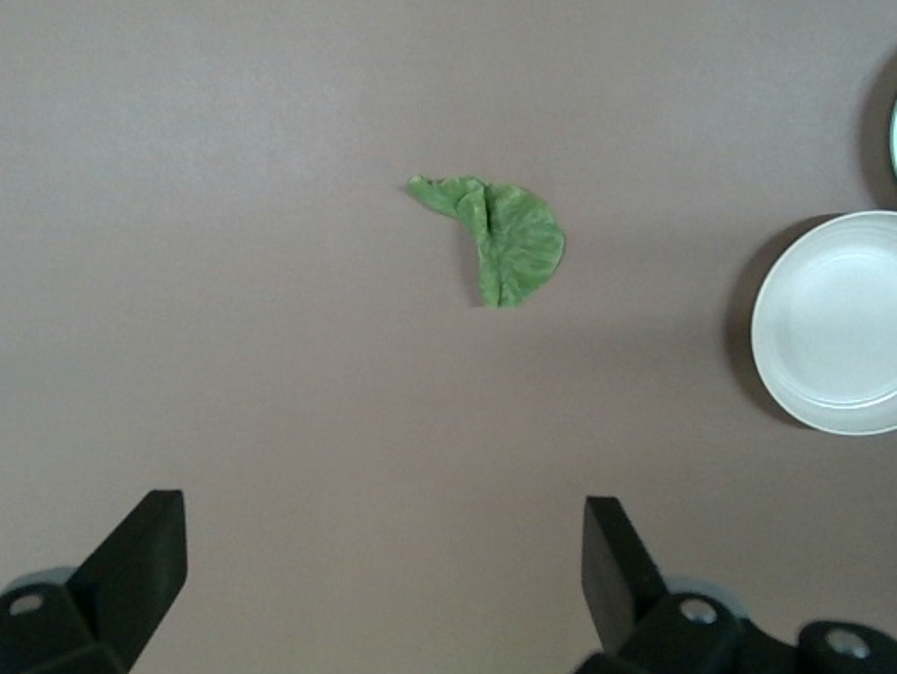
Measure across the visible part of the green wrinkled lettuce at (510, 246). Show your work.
Physical span ~ 11.8 cm
Edge pixels: (464, 177), (537, 287)
Apparent span = sqrt((537 - 464)**2 + (287 - 177)**2) = 132 px
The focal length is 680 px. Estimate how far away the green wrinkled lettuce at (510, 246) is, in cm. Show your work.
Distance = focal length * physical span / apparent span = 680 * 11.8 / 132 = 60.8 cm
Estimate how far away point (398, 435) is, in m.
0.633
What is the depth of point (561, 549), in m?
0.645
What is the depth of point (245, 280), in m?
0.615
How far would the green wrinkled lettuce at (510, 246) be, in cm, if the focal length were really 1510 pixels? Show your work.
Distance = focal length * physical span / apparent span = 1510 * 11.8 / 132 = 135.0 cm
